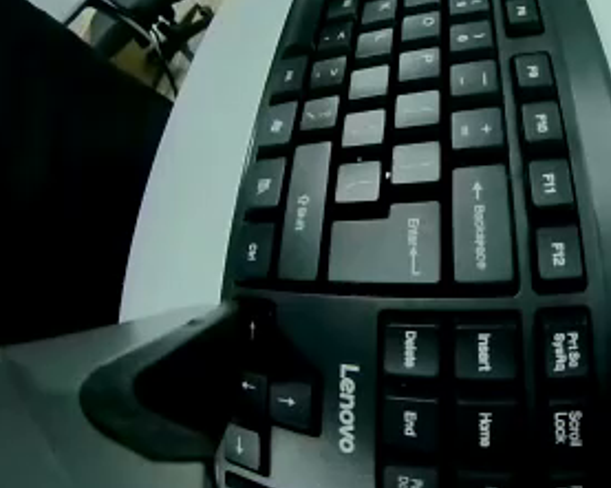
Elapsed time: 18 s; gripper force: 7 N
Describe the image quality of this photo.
Slightly blurry and low-resolution

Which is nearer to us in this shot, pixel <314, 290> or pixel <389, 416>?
pixel <389, 416>

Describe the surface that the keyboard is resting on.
A pale, plain tabletop

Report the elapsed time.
18 s

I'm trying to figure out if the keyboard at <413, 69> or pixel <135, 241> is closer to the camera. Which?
keyboard at <413, 69>

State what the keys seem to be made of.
The keys seem to be made of dark plastic.

